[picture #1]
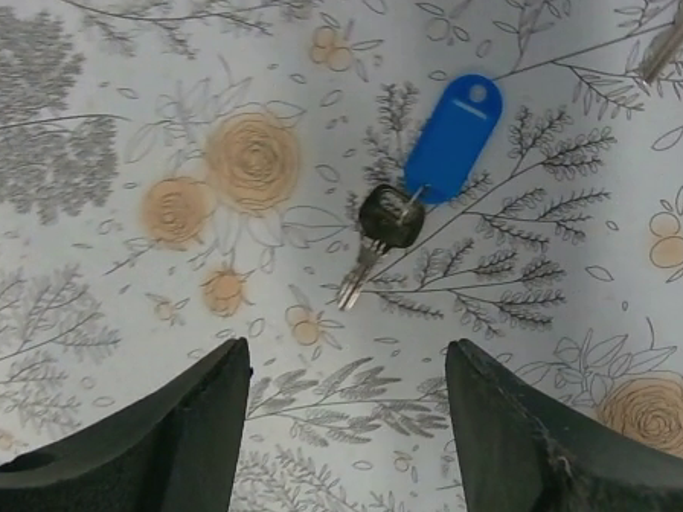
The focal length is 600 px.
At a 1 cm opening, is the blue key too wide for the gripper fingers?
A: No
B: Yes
B

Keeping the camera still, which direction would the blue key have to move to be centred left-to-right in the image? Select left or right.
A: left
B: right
A

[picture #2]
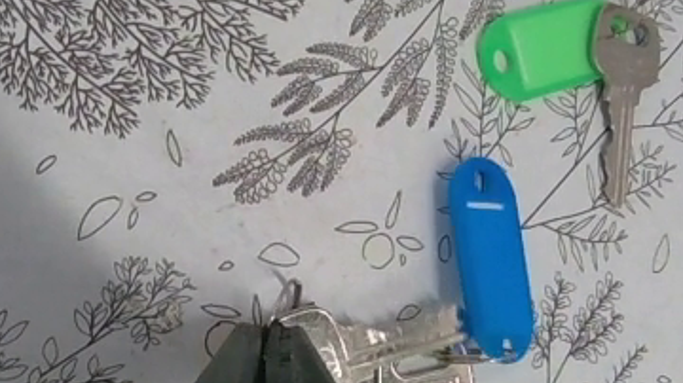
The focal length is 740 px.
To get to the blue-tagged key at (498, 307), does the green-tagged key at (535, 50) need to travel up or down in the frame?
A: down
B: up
A

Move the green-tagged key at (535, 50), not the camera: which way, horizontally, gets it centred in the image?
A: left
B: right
A

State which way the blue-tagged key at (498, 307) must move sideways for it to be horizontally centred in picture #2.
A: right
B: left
B

